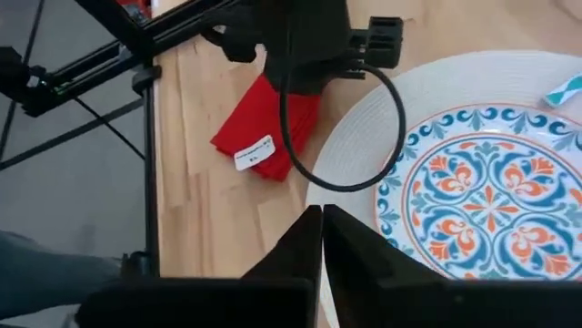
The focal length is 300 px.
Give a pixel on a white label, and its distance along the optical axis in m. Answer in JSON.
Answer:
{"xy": [253, 151], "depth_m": 0.356}

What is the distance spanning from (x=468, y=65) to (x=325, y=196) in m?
0.22

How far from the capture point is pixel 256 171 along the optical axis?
35.7 centimetres

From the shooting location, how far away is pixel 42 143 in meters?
1.98

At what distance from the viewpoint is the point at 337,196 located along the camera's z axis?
318 millimetres

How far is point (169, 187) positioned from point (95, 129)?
1831 mm

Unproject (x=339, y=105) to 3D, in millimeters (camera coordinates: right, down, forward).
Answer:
(59, -76, 367)

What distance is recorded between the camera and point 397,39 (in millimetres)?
270

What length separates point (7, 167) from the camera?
200.2cm

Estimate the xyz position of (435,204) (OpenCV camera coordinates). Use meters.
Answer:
(0.137, 0.037, 0.280)

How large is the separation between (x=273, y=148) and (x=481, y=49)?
0.27m

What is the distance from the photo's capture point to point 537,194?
0.26 m

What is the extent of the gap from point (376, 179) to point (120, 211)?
1581 mm

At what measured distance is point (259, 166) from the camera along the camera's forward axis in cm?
34.8

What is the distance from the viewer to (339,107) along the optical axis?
1.197ft

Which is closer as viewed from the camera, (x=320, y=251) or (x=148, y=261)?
(x=320, y=251)

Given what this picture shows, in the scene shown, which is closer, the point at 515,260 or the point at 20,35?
the point at 515,260

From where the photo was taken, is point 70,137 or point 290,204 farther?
point 70,137
